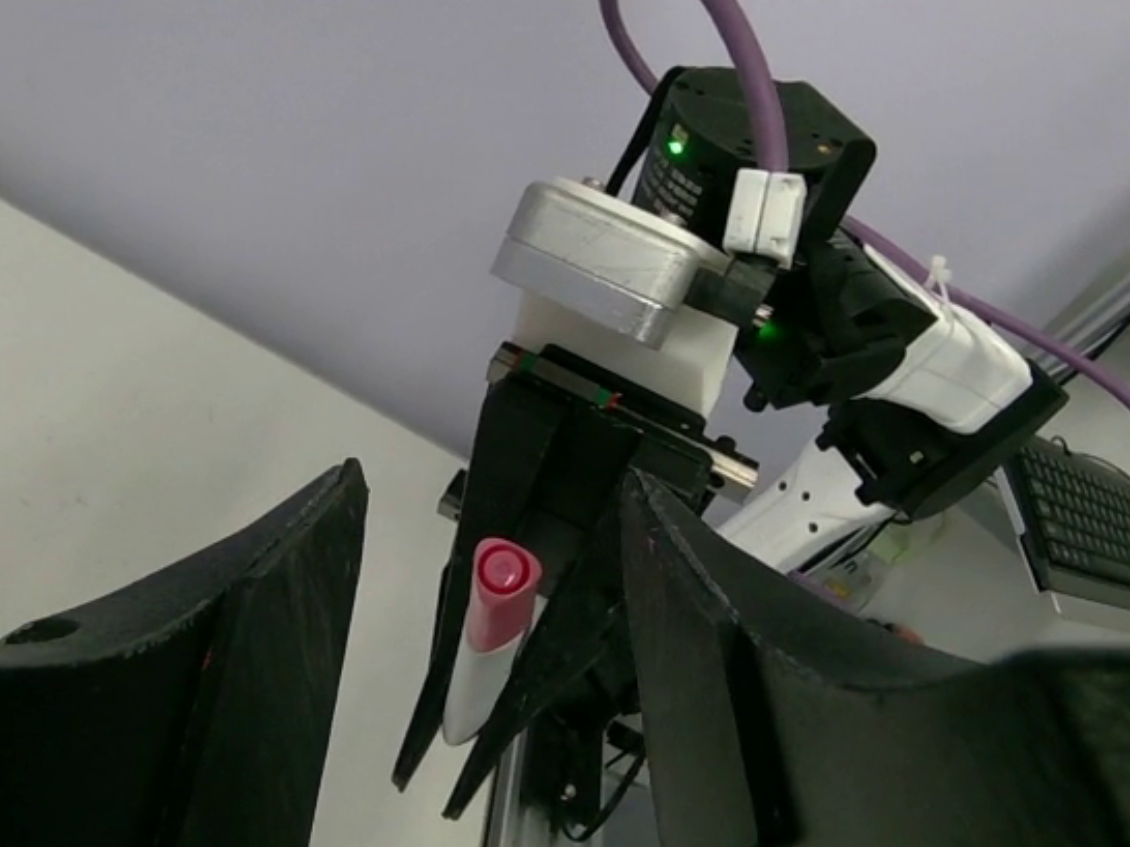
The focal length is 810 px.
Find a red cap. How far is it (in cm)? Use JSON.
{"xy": [508, 572], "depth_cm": 14.5}
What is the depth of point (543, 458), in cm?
21.6
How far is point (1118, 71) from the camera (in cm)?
67.0
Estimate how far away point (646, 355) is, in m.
0.218
